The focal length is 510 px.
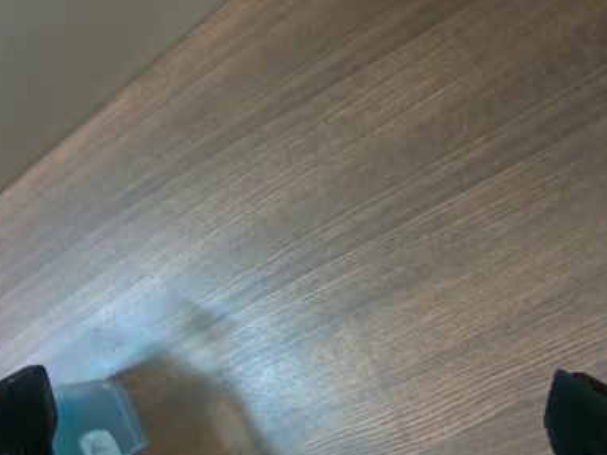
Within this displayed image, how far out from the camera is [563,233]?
333mm

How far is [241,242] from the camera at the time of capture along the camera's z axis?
42.3cm

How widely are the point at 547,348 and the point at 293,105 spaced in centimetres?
25.6

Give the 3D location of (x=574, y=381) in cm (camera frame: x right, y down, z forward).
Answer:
(4.7, 2.7, 8.8)

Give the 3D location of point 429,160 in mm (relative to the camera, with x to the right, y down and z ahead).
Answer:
(91, -49, 368)

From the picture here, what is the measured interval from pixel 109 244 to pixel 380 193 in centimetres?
25.5

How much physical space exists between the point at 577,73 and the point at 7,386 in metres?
0.364

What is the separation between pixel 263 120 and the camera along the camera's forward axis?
42.1 cm

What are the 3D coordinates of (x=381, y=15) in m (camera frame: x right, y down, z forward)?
(0.060, -0.164, 0.387)

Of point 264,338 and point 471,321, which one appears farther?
point 264,338

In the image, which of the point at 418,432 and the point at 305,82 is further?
the point at 305,82

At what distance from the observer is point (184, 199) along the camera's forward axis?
1.463 feet

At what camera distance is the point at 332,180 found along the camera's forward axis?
395 mm

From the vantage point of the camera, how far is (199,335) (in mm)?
432

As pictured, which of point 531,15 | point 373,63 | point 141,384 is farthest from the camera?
point 141,384

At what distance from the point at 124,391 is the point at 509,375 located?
0.319 m

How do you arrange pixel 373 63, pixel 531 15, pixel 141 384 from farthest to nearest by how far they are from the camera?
pixel 141 384 > pixel 373 63 > pixel 531 15

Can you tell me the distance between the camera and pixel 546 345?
334mm

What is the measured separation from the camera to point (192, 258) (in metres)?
0.439

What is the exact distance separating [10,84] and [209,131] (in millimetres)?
162

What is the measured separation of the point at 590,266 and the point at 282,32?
290 mm

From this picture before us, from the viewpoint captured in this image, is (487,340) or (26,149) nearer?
(487,340)

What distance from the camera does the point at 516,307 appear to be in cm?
34.1
